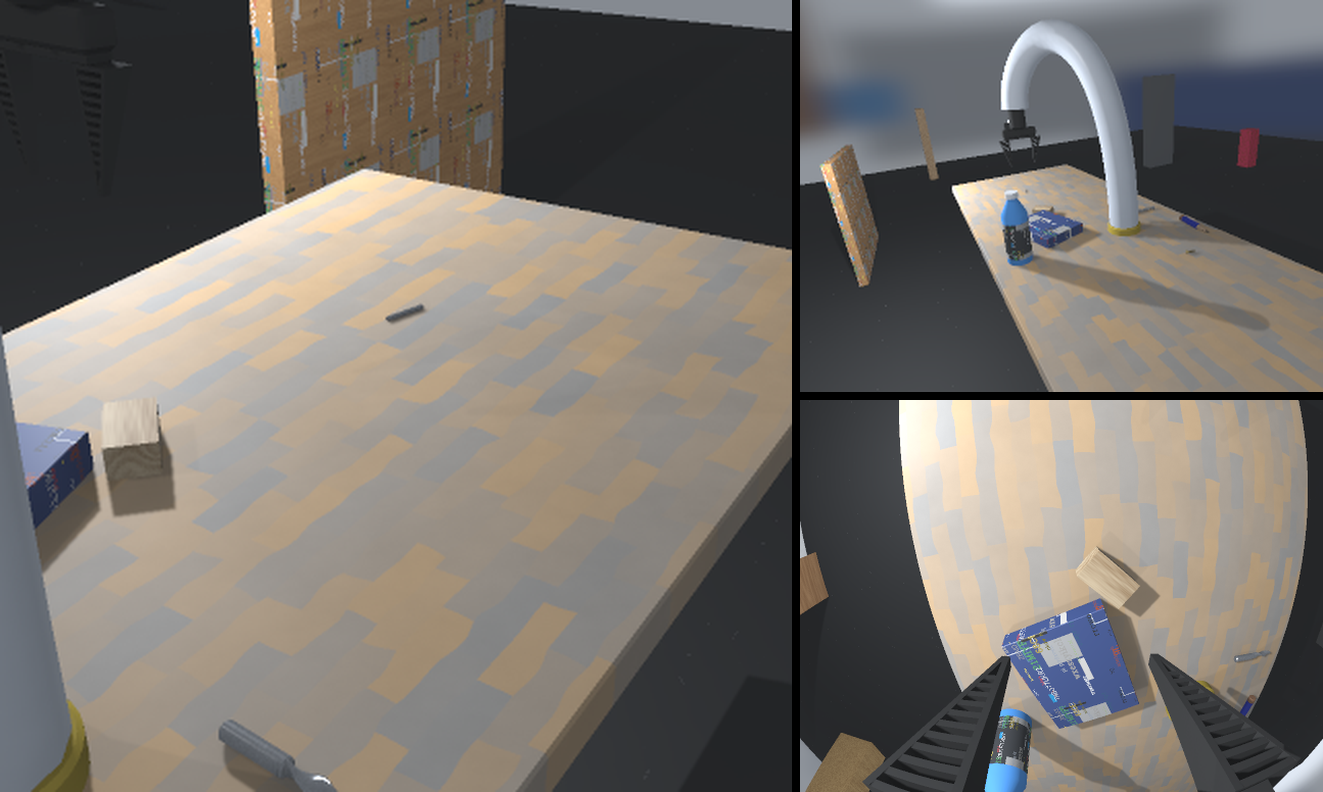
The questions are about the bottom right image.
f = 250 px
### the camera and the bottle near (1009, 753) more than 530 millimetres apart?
no

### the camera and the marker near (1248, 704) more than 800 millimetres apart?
no

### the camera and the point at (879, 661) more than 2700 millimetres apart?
no

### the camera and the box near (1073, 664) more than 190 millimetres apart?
yes

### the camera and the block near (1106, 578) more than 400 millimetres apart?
no

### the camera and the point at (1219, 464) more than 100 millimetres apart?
yes

